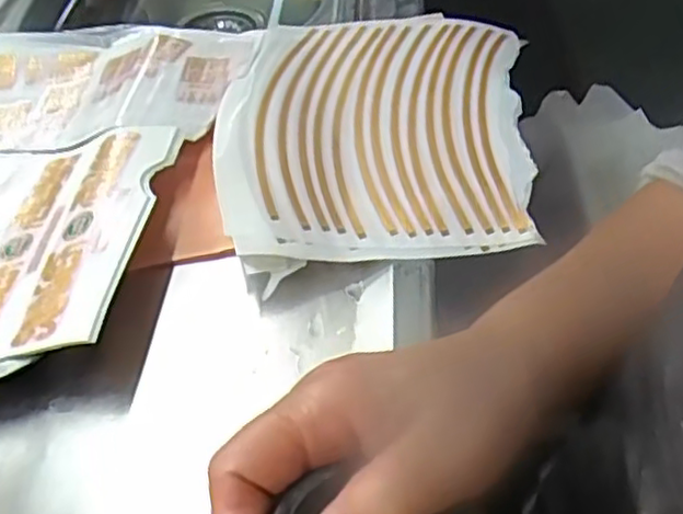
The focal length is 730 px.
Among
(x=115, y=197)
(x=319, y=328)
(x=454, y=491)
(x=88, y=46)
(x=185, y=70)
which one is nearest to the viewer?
(x=454, y=491)

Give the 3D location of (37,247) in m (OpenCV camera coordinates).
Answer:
(-0.184, -0.006, 0.455)

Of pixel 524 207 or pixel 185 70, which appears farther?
pixel 185 70

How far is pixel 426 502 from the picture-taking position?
0.200 metres

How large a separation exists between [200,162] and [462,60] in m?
0.207

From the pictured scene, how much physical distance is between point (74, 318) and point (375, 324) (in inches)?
6.18

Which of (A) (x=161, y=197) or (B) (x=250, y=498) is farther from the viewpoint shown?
(A) (x=161, y=197)

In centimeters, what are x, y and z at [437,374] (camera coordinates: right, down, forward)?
(2.9, 3.6, 22.0)

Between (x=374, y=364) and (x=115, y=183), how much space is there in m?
0.294

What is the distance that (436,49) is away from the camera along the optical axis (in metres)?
0.554

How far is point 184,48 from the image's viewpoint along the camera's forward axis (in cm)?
58.6

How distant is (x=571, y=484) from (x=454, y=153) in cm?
23.3

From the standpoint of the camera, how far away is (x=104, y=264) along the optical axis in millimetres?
414

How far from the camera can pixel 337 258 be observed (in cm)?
42.4

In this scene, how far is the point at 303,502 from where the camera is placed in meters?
0.211

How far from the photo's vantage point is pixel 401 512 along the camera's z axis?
19.7cm

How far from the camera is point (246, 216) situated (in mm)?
436

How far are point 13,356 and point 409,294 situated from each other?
0.209 metres

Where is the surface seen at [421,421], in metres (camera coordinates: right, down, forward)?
(0.023, 0.048, 0.210)

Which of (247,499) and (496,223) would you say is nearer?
(247,499)

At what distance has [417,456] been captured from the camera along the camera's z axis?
0.204m

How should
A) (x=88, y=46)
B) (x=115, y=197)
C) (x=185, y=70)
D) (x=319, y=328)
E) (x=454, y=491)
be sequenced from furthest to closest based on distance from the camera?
(x=88, y=46) > (x=185, y=70) > (x=115, y=197) > (x=319, y=328) > (x=454, y=491)

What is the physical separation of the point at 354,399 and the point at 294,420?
18 mm
